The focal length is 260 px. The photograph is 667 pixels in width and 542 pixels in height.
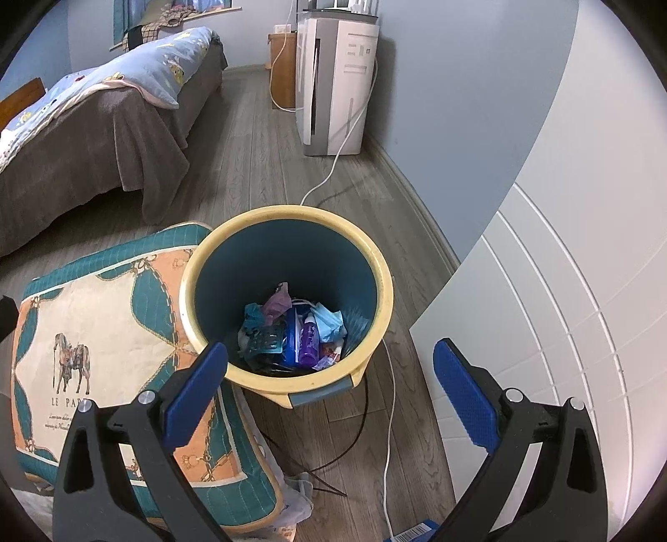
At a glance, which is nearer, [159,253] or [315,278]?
[159,253]

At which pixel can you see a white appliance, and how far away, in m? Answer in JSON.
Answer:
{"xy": [338, 84], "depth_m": 0.722}

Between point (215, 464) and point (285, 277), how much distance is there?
1.131 feet

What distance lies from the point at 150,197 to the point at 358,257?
28.31 inches

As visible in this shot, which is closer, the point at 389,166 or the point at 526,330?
the point at 526,330

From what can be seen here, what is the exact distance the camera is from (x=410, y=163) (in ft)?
2.415

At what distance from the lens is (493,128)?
1.240 ft

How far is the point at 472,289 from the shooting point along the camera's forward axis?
0.330 metres

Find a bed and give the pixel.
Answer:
(84,125)

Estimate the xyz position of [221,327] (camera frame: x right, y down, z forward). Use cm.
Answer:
(-17.3, 8.8, 37.9)

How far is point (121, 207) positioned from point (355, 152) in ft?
3.254

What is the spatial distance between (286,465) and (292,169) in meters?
0.909

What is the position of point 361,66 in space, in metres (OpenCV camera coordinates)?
(0.109, -0.718, 0.674)

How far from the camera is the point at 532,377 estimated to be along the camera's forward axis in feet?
0.702

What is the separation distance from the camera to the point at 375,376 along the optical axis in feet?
1.630

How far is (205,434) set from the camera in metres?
0.211

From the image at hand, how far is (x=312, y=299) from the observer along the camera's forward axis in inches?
20.09

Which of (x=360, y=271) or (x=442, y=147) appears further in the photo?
(x=442, y=147)

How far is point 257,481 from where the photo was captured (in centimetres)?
21.6
